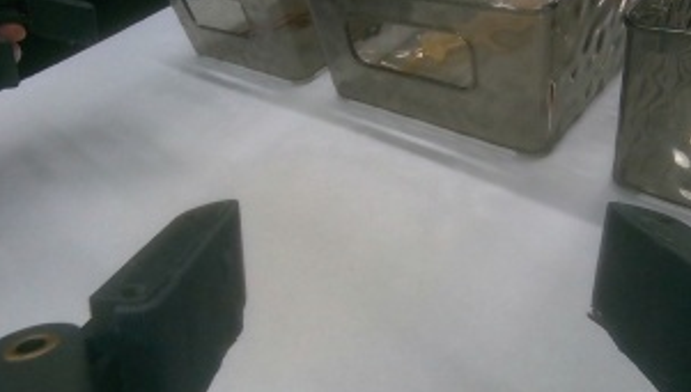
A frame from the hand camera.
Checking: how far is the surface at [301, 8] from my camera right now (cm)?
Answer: 32.5
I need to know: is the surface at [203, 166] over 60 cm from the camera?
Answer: Nope.
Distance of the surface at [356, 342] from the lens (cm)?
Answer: 19.3
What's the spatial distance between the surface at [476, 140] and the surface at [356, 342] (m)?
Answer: 0.127
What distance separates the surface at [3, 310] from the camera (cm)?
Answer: 26.2
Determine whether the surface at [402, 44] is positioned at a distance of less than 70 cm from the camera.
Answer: Yep.
